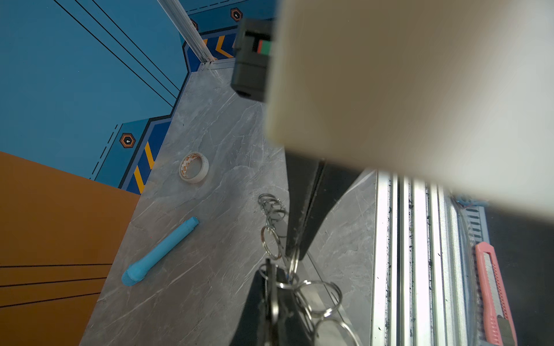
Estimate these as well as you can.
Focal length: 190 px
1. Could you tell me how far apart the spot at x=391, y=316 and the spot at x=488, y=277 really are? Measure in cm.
16.7 cm.
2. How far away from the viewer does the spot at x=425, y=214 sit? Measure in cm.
39.4 cm.
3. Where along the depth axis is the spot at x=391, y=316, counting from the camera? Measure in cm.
36.3 cm.
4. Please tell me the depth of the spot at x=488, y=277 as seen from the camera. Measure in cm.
32.4 cm.
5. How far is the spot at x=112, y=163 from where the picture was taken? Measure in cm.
57.2 cm.
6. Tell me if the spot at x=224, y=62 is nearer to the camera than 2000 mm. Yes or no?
Yes.
